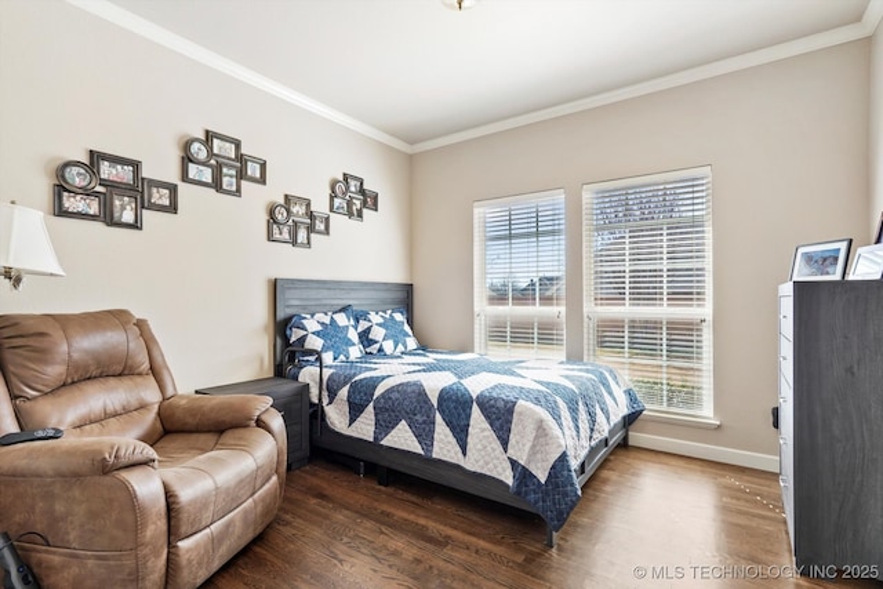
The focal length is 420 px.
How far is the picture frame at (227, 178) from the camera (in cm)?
294.9
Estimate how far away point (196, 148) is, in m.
2.756
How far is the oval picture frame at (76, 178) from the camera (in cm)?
223.8
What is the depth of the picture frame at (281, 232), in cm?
327.1
